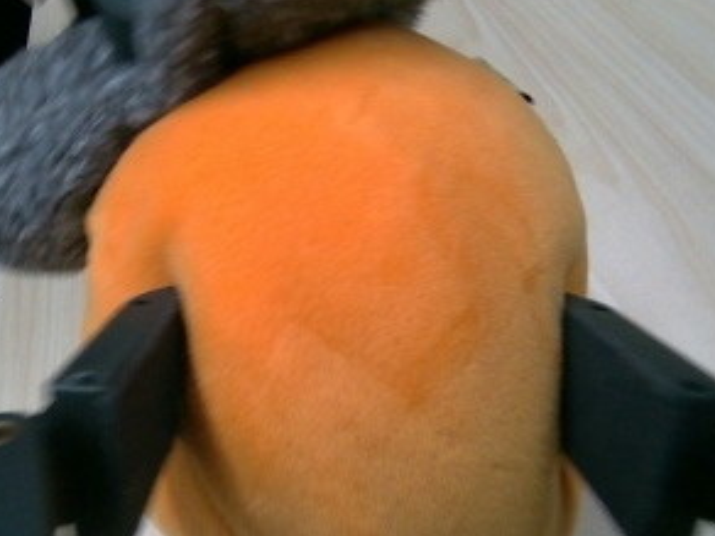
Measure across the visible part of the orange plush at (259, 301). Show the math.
True size ≈ 8.0 cm
Edge pixels: (91, 301), (561, 301)
Size in pixels = 561 - 91 = 470 px
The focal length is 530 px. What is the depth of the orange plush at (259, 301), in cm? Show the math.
Distance from the camera = focal length × true size / size in pixels = 530 × 8.0 / 470 = 9.0 cm
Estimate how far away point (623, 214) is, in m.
0.195
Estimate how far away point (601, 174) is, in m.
0.207
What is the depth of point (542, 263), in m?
0.080
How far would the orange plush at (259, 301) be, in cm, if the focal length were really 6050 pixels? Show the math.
Distance from the camera = focal length × true size / size in pixels = 6050 × 8.0 / 470 = 103.0 cm
